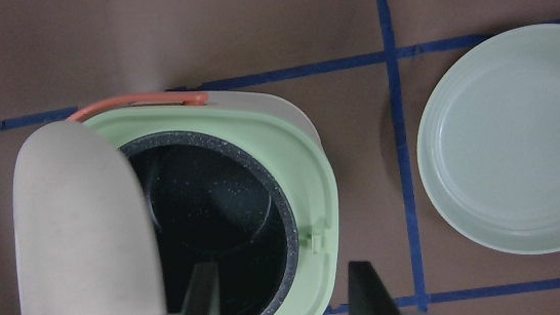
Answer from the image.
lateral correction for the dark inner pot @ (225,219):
Left
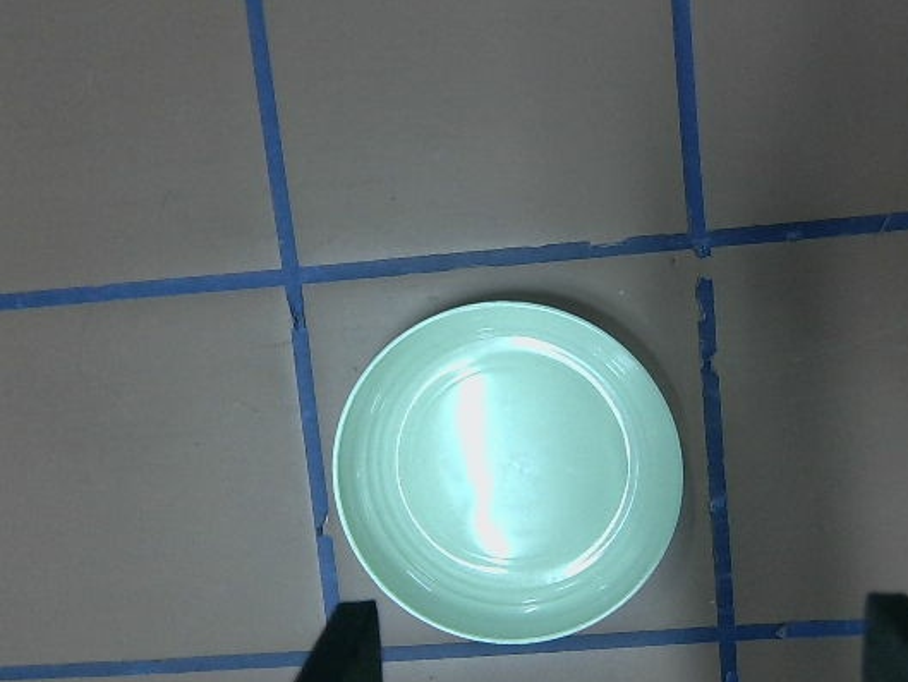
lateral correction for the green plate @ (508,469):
Left
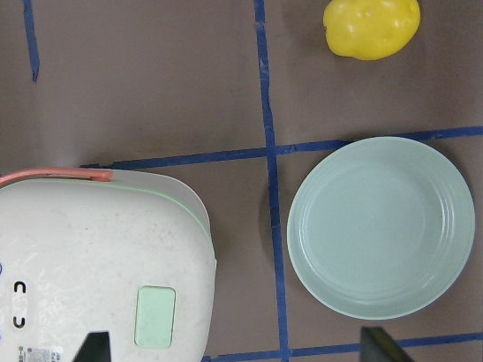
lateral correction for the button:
Left
